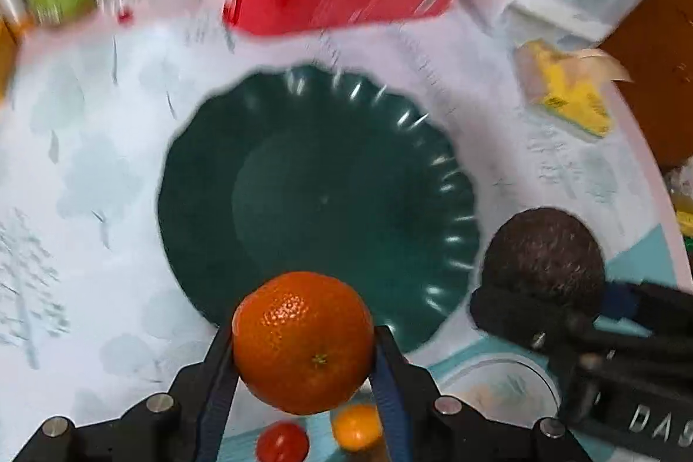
Question: To bring the yellow tissue pack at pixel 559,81 to the dark green scalloped plate at pixel 301,168, should the robot move it toward the left or the right side of the image?
Answer: left

Question: Could you check if the yellow tissue pack is to the left or right of the small orange fruit at pixel 301,333 in this image?
Answer: right

Question: To bring the yellow tissue pack to the red tomato at pixel 282,447, should the robot move it toward the left or the right side of the image?
Answer: left

Question: Quick check: is the small orange fruit at pixel 301,333 too wide for fingers that open to 6 cm?
Answer: no

